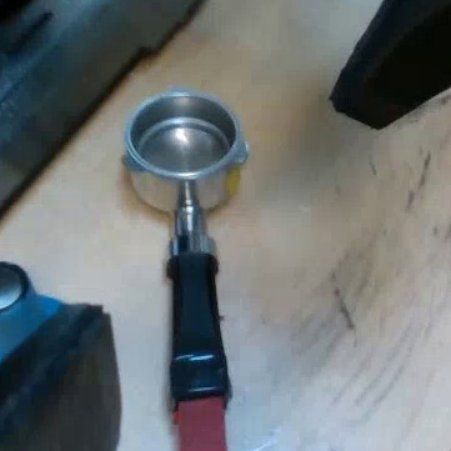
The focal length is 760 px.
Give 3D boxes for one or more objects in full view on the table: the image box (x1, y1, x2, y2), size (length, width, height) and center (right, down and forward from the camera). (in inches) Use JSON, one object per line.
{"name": "metal portafilter", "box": [124, 91, 249, 405], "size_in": [6.3, 2.3, 1.6], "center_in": [-0.6, 0.3, 14.8]}

